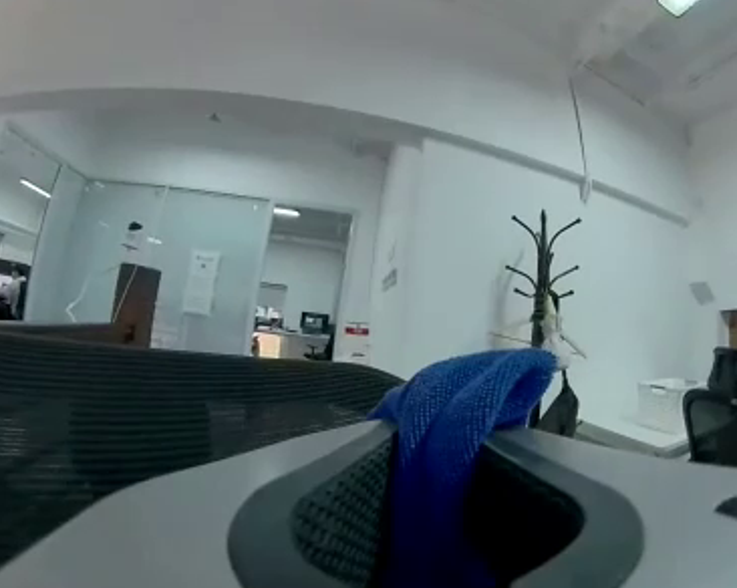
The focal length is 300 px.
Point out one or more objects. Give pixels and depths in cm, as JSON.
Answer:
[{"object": "blue cloth", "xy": [452, 512], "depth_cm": 8.0}]

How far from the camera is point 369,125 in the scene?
1.438m

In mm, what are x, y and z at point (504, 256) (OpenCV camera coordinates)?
(672, -184, 1401)

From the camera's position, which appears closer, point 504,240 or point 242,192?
point 504,240

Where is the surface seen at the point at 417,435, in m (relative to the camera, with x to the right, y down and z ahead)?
(0.014, 0.043, 0.086)

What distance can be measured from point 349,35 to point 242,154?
2.149m

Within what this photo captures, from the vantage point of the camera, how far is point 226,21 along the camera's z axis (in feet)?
4.347

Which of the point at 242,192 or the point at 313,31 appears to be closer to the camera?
the point at 313,31

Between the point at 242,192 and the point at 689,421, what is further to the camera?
the point at 242,192

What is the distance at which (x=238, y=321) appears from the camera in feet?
10.177

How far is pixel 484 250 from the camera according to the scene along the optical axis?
1.396 m

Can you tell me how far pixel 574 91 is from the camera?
1.505 meters

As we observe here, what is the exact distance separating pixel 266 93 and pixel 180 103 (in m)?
0.537

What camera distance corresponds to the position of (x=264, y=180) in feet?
10.369

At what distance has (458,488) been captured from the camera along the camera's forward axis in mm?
79

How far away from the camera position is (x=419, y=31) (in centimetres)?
142.8

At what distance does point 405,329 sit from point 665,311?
1.850 m

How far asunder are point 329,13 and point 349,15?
11.9 cm
